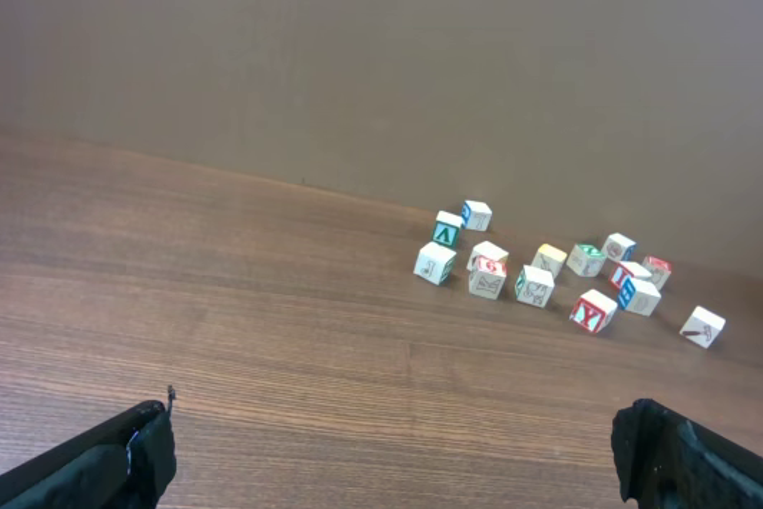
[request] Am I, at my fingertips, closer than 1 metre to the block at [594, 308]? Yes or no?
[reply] Yes
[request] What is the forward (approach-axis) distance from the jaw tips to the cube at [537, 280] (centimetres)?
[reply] 35.5 centimetres
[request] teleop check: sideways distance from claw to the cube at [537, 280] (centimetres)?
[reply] Right by 14.0 centimetres
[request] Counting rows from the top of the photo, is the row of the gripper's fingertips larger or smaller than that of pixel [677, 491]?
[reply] Smaller
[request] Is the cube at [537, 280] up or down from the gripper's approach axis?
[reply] Down
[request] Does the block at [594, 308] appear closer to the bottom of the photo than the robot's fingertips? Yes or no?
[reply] No
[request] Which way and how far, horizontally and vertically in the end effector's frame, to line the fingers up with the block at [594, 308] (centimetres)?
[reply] Right by 19.4 centimetres; down by 17.8 centimetres
